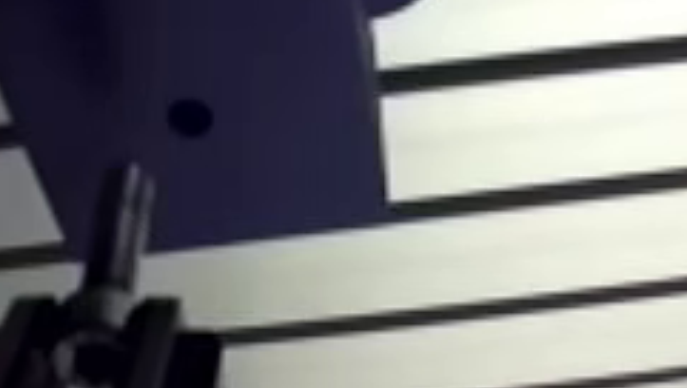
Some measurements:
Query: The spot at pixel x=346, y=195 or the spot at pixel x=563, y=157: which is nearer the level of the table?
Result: the spot at pixel x=563, y=157
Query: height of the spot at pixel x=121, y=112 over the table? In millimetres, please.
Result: ~70 millimetres
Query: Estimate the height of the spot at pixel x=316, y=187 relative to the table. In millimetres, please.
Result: ~71 millimetres
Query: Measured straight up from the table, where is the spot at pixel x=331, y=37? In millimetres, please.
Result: ~71 millimetres
